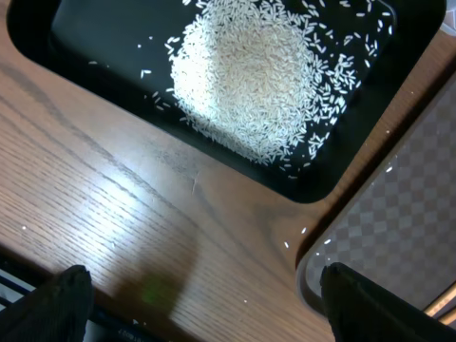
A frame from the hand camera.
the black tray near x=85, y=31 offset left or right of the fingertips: 9.6 centimetres to the left
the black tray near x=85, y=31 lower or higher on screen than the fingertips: higher
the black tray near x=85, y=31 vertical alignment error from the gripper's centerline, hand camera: 6.5 centimetres up
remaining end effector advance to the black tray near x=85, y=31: 20.2 centimetres
